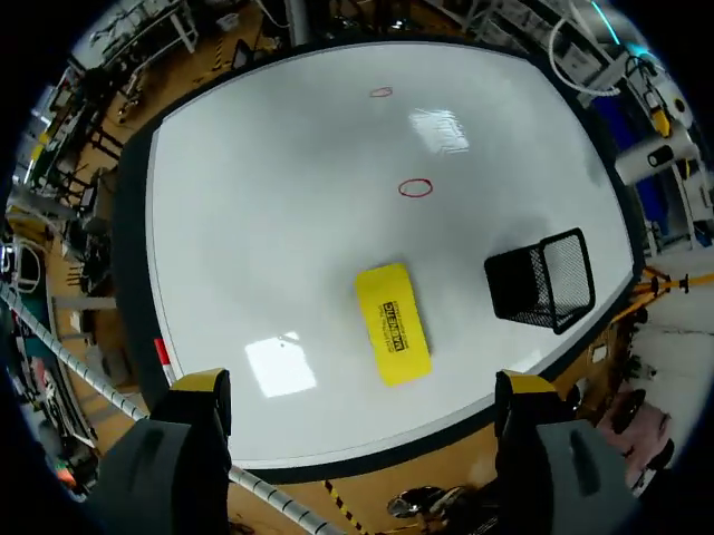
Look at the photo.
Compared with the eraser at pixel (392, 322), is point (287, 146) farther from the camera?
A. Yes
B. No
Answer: A. Yes
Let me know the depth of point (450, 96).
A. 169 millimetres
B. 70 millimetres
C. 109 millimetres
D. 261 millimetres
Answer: D. 261 millimetres
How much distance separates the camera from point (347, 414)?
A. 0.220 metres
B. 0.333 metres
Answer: A. 0.220 metres
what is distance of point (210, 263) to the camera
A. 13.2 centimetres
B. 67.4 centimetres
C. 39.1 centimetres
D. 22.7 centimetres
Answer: D. 22.7 centimetres
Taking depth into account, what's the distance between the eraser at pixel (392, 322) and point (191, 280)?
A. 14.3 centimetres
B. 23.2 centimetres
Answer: B. 23.2 centimetres
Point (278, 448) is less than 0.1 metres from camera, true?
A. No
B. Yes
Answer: A. No
